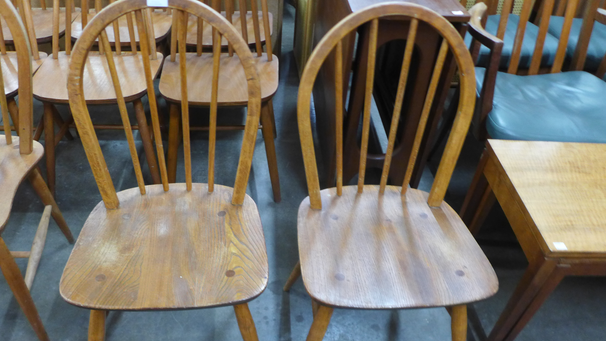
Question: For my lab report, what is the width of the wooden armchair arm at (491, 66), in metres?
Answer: 0.07 m.

